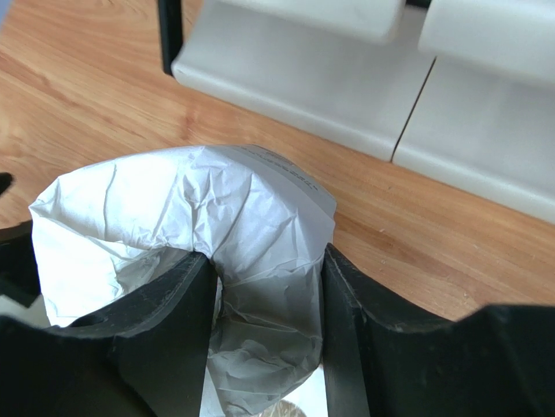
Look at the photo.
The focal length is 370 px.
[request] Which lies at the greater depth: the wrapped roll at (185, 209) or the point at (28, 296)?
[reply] The point at (28, 296).
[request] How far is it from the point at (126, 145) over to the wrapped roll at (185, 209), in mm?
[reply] 318 mm.
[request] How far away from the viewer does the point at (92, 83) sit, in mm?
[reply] 428 mm.
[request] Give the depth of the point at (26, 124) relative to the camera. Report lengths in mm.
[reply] 447 mm.
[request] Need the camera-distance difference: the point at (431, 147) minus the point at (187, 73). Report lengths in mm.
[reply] -64 mm.
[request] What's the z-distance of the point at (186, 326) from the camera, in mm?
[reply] 91 mm.
